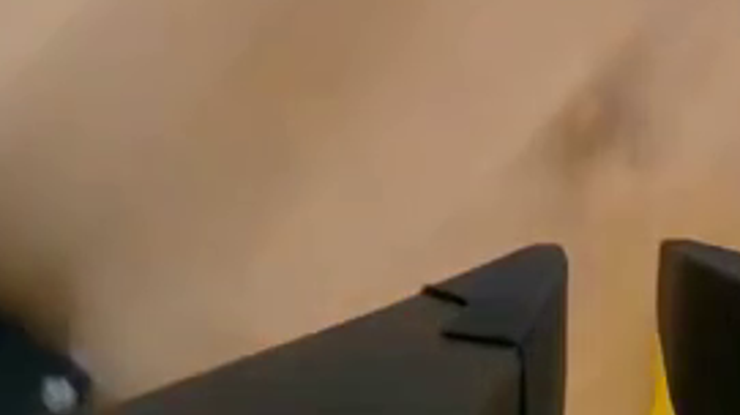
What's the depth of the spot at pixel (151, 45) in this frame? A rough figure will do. Approx. 0.31 metres.
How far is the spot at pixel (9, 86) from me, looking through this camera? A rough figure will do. Approx. 0.31 metres.
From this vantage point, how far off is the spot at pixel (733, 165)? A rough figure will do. Approx. 0.35 metres.
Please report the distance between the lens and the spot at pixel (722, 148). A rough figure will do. Approx. 0.35 metres.
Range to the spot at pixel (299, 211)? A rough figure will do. Approx. 0.34 metres.
